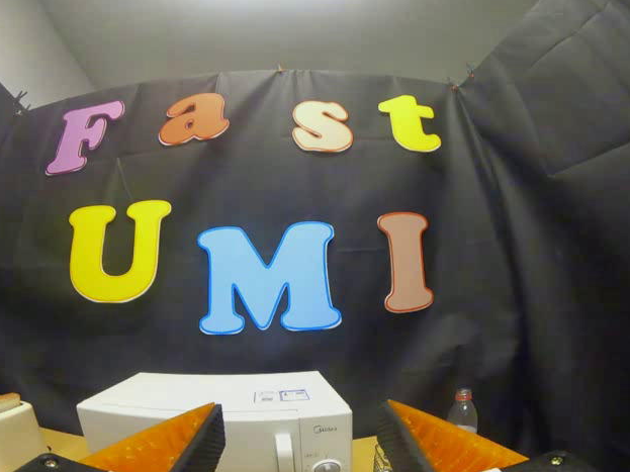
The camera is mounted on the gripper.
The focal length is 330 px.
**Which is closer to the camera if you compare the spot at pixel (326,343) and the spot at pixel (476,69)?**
spot at pixel (326,343)

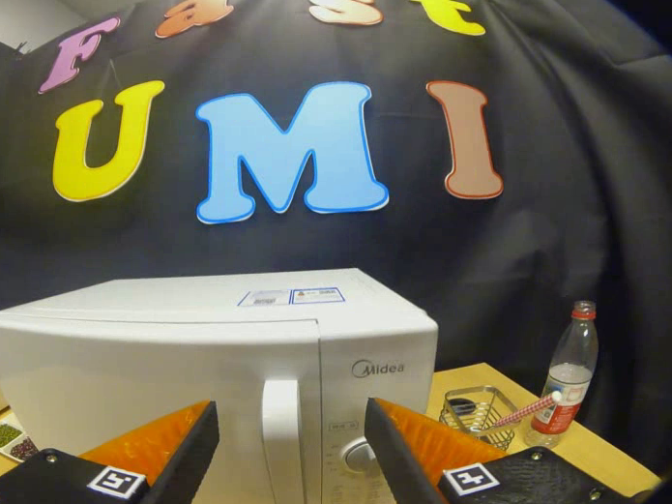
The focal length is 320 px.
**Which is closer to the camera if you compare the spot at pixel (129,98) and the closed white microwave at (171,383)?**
closed white microwave at (171,383)

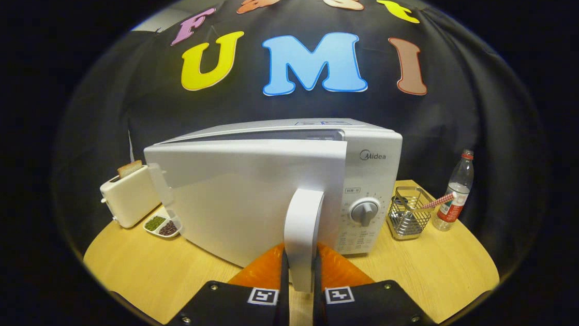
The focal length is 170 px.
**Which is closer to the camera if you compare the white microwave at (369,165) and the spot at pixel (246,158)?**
spot at pixel (246,158)

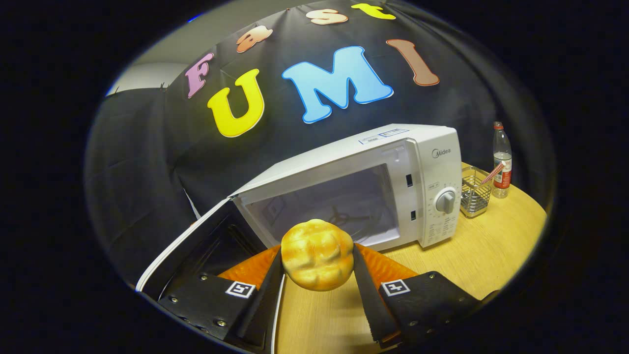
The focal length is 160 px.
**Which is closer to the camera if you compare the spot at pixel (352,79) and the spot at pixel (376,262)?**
spot at pixel (376,262)

